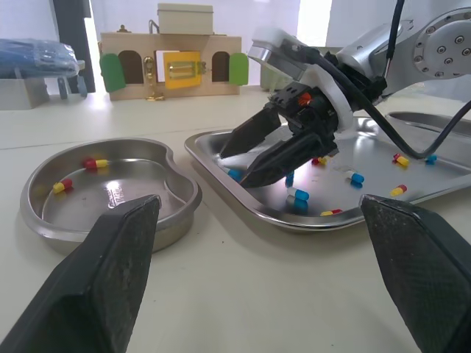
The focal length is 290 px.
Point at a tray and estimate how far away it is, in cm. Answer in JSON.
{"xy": [141, 169], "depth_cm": 28.2}
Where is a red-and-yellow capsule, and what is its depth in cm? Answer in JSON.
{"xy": [62, 185], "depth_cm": 23.9}
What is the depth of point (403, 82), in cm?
23.5
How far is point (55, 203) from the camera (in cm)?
22.4
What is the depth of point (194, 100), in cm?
62.3
